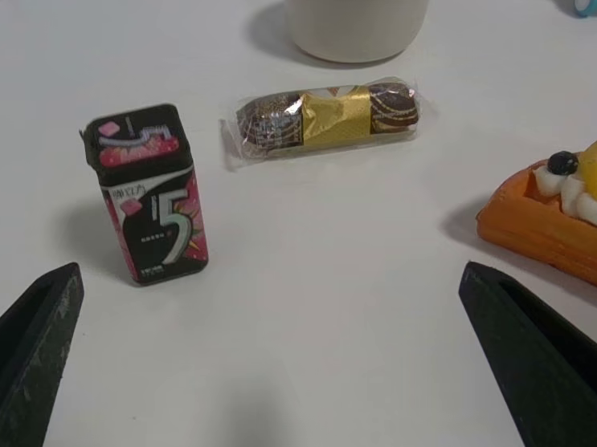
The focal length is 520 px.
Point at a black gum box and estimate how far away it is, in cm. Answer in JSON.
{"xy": [136, 140], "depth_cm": 22.2}
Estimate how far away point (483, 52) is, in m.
0.390
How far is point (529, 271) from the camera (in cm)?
26.0
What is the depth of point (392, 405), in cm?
22.3
